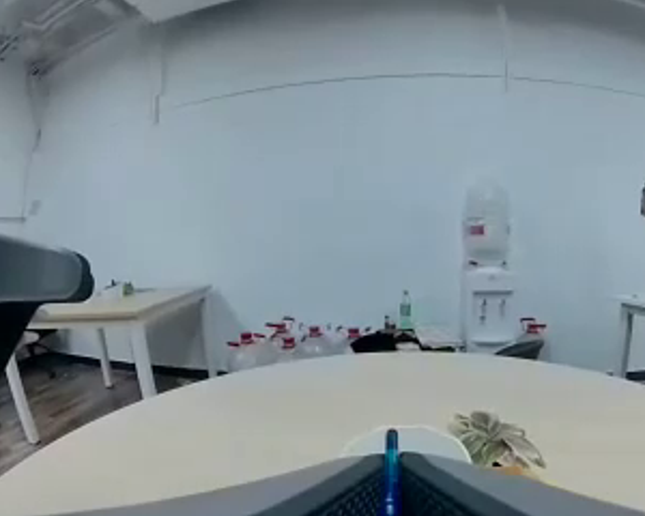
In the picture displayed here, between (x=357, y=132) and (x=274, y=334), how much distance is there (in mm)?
1362

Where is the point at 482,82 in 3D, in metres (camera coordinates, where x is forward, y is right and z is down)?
(1.857, 0.984, -1.185)

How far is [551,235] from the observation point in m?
1.753

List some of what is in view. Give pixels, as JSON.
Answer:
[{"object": "blue stick", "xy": [390, 497]}]

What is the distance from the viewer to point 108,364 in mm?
2355

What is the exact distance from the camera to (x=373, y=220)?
2.057 meters

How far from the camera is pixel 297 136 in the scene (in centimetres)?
218.4

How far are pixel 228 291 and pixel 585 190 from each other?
2539 millimetres

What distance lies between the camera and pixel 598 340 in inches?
65.62

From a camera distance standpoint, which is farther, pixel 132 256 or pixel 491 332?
pixel 132 256

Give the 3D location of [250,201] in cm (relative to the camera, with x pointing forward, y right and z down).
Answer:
(227.8, -49.4, -38.9)

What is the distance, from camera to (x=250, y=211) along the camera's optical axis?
228.0cm

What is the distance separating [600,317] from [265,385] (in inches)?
88.61

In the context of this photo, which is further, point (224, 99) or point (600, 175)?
point (224, 99)

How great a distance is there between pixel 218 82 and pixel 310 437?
2592 mm

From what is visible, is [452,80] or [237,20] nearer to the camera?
[452,80]

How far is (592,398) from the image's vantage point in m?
0.371

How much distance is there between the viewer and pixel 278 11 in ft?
7.272
